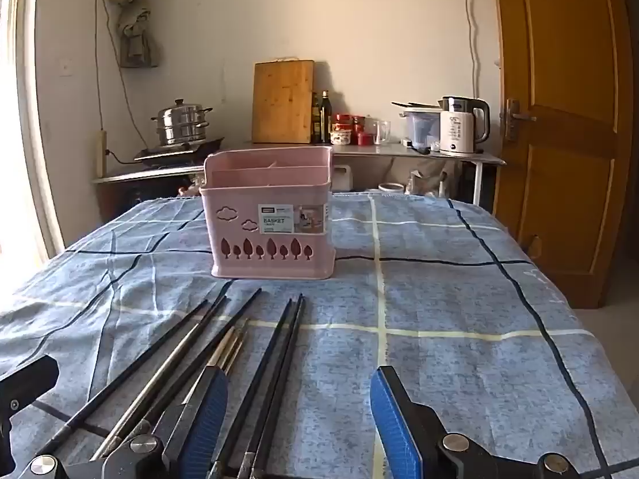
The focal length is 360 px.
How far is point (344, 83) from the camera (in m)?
1.553
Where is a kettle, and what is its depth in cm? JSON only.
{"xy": [456, 119], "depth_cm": 114.3}
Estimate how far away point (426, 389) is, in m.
0.241
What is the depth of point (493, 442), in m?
0.187
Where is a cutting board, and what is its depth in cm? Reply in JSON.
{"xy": [280, 83], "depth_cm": 156.4}
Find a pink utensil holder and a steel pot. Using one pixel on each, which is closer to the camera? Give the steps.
Pink utensil holder: at (264, 200), depth ≈ 37.5 cm
Steel pot: at (182, 122), depth ≈ 147.0 cm
Compare the depths: 37.5 < 147.0
Answer: pink utensil holder
